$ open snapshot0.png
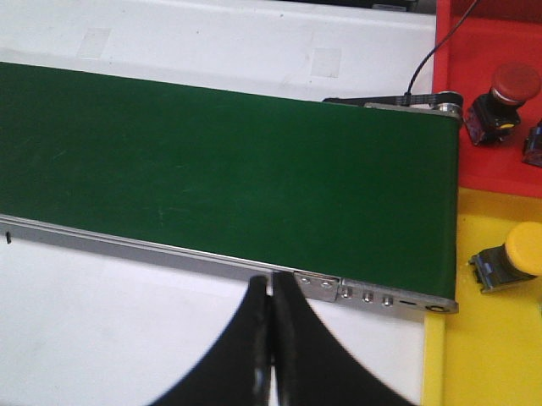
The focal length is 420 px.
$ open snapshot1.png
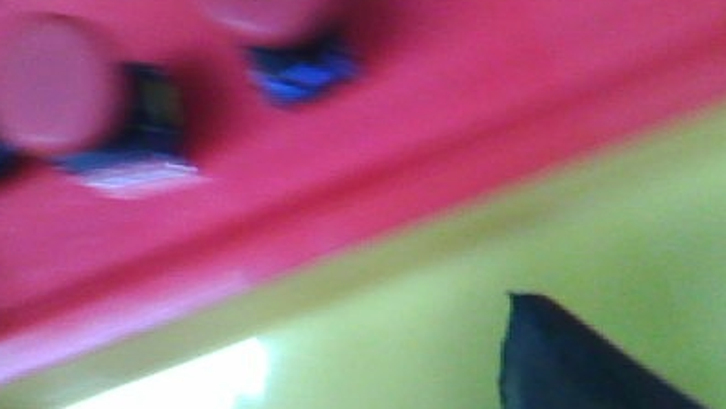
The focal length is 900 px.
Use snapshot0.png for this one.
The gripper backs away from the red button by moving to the left.
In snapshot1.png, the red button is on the left.
